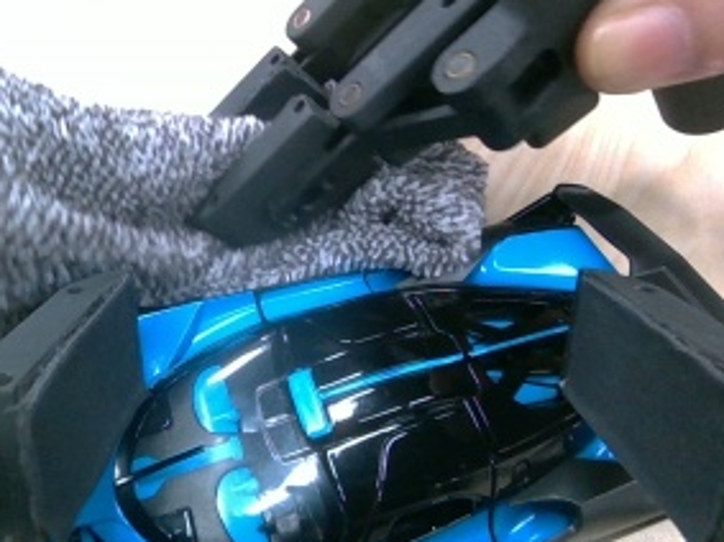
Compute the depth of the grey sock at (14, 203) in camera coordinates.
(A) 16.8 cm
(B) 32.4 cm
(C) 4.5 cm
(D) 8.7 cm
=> (D) 8.7 cm
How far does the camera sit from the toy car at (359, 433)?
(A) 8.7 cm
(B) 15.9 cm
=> (A) 8.7 cm
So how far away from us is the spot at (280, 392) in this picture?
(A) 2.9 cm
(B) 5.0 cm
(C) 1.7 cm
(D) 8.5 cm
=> (D) 8.5 cm
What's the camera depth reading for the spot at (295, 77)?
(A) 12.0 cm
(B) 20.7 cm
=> (A) 12.0 cm
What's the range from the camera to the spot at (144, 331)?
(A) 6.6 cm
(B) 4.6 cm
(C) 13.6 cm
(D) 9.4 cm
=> (D) 9.4 cm
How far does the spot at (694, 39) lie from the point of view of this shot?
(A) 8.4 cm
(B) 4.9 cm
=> (A) 8.4 cm
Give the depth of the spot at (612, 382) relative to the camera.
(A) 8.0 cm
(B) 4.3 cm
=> (A) 8.0 cm
